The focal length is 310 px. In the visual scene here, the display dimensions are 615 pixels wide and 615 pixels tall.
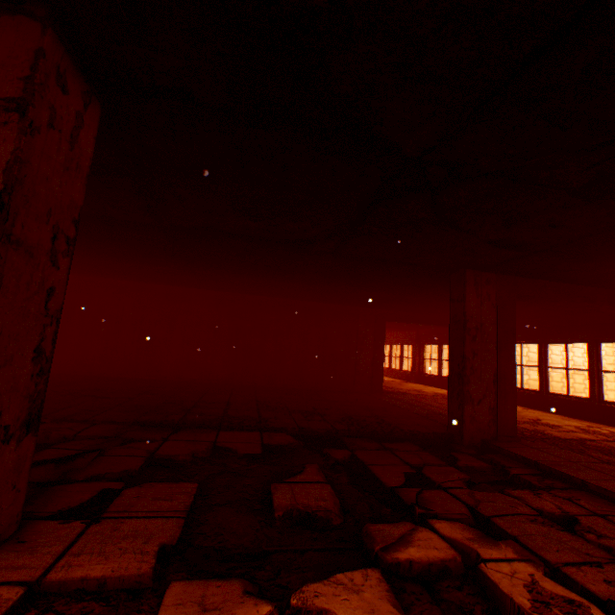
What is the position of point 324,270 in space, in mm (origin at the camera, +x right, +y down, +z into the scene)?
(321, -706, 5867)

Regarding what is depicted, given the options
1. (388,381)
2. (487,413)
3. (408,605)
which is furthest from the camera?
(388,381)

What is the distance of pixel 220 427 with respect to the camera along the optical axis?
425cm

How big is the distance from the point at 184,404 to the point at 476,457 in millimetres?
4657

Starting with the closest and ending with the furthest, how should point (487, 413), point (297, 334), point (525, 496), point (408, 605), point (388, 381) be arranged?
point (408, 605), point (525, 496), point (487, 413), point (297, 334), point (388, 381)

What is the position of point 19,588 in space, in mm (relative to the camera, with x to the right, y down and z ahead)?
(-1272, 1243, 1359)

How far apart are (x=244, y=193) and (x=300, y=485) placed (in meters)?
2.91

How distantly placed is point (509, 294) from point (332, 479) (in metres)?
4.27

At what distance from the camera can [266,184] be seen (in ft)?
10.1

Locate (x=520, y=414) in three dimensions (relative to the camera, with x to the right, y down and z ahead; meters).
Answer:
(5.23, 2.64, 7.56)

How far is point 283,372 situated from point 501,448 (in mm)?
5981

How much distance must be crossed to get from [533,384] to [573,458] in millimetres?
51819

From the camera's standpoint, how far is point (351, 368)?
9625mm

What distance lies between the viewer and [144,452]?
3125 millimetres

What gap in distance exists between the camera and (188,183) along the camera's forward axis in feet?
10.6

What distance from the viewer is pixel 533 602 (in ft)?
4.97

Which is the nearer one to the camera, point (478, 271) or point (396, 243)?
point (396, 243)

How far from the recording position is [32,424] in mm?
1783

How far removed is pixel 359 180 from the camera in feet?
9.56

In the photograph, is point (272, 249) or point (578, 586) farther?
point (272, 249)

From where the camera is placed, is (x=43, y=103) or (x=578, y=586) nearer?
(x=43, y=103)

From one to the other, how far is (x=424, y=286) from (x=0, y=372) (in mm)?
6408

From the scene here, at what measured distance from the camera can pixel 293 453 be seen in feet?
12.3
